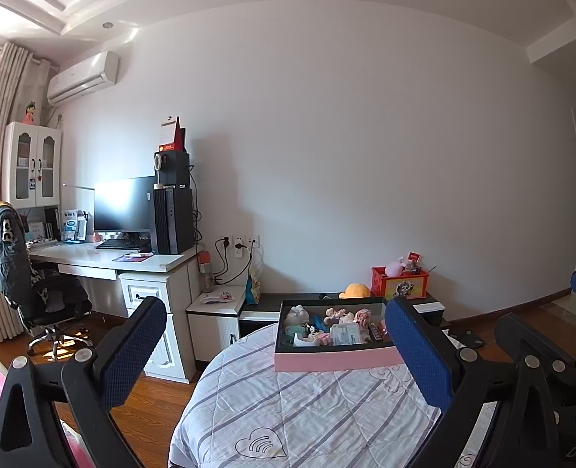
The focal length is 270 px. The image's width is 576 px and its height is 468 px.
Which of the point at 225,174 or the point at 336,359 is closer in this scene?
the point at 336,359

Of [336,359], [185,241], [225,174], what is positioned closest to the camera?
[336,359]

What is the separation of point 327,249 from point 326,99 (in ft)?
3.237

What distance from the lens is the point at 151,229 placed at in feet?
4.434

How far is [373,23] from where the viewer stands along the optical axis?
1.478 metres

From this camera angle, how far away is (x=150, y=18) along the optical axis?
4.633 ft

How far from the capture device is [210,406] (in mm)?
356

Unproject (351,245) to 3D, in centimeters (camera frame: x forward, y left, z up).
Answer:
(168.2, -41.0, -7.4)

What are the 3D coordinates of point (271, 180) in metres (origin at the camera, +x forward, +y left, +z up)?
(1.648, 0.103, 0.336)

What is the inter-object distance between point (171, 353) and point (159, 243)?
0.624m

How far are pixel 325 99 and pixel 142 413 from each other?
2.156 metres

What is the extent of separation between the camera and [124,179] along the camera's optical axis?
1514mm

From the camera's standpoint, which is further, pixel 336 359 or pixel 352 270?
pixel 352 270

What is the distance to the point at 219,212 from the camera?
5.508 feet

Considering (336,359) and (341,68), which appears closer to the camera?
(336,359)

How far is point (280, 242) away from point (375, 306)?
3.472 feet

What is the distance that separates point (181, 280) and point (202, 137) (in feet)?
3.108

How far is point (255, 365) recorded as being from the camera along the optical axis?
486 mm

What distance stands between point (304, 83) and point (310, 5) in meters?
0.755

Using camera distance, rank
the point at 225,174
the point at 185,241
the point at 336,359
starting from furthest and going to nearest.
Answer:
the point at 225,174 > the point at 185,241 > the point at 336,359

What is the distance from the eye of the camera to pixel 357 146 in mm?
1609

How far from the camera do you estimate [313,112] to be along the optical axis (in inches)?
62.66

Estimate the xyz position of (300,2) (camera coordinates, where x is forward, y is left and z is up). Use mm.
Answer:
(1470, -130, 1784)
